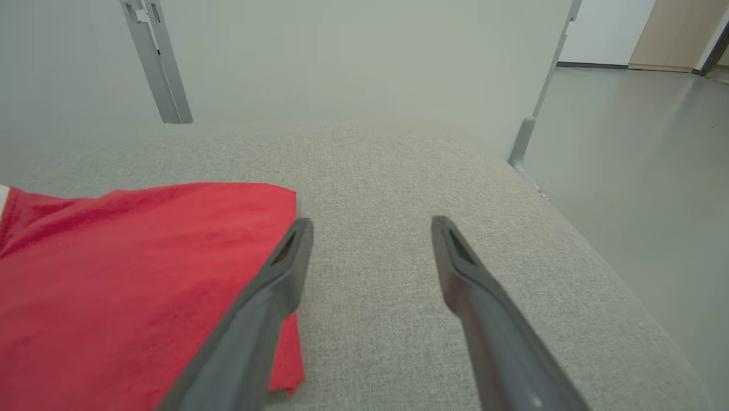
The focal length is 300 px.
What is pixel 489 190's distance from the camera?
32.9 centimetres

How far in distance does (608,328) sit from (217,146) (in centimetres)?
41.4

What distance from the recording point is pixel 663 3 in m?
2.299

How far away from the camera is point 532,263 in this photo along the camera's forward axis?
0.245 meters

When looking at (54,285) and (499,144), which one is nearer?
(54,285)

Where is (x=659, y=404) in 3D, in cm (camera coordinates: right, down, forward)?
(17.5, 11.8, 16.9)

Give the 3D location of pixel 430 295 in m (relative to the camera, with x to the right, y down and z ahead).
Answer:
(0.047, 0.064, 0.213)

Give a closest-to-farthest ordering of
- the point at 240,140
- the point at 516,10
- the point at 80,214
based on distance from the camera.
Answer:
the point at 80,214
the point at 240,140
the point at 516,10

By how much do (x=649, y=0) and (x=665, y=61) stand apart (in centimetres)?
64.3

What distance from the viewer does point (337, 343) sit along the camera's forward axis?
0.184 metres

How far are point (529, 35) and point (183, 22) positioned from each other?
32.24 inches

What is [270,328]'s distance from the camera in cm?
7.2

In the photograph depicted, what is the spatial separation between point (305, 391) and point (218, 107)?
75.0 cm

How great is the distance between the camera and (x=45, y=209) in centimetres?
21.2

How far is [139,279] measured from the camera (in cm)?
17.1

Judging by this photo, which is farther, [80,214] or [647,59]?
[647,59]

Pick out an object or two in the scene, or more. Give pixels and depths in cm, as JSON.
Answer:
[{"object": "garment", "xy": [125, 270], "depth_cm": 17.6}]

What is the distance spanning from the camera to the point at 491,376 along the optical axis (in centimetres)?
6.2
